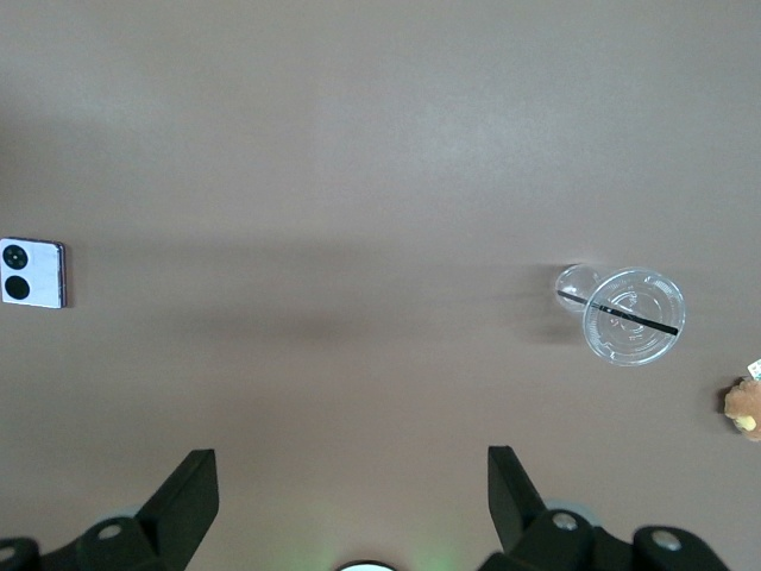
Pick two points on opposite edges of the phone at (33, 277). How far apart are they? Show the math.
Actual size ≈ 8.5 cm
Opposite edges: (33, 239), (33, 305)
Size in the image = 305 - 239 = 66 px
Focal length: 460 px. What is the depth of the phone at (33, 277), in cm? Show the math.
Depth = focal length * actual size / size in the image = 460 * 8.5 / 66 = 59.2 cm
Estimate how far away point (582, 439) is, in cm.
62.4
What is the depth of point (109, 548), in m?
0.097
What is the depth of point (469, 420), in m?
0.622
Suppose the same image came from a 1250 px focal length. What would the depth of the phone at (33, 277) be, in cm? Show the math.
Depth = focal length * actual size / size in the image = 1250 * 8.5 / 66 = 161.0 cm
